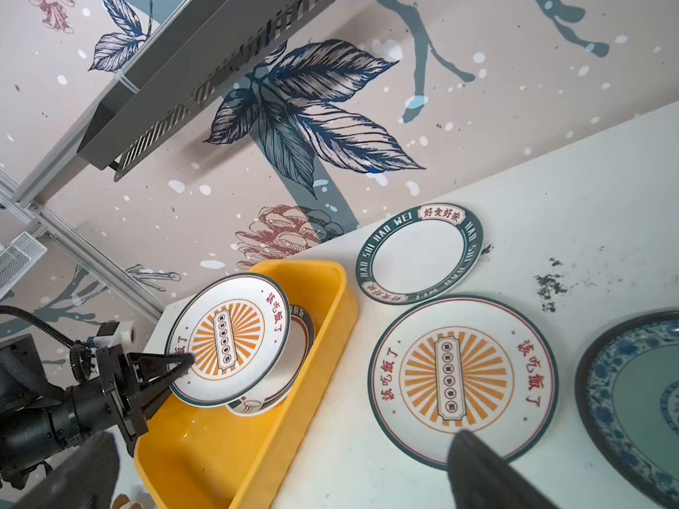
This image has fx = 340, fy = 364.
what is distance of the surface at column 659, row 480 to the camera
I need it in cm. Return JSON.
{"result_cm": 26.8}
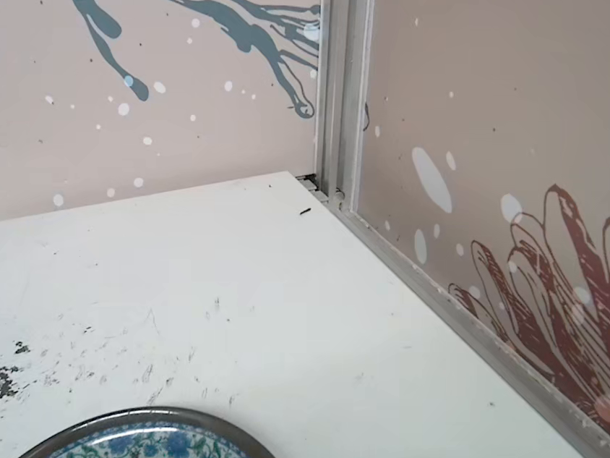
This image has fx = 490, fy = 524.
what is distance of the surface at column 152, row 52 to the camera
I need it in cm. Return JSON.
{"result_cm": 45.3}
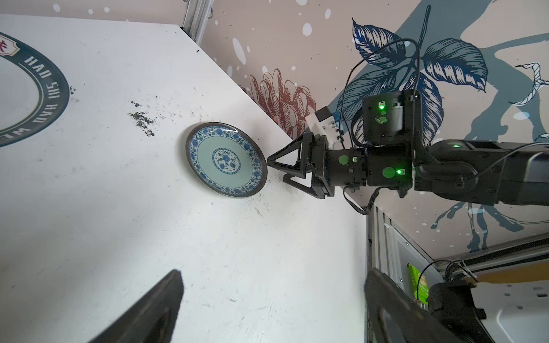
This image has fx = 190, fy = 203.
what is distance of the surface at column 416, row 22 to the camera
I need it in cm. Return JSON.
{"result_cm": 36.7}
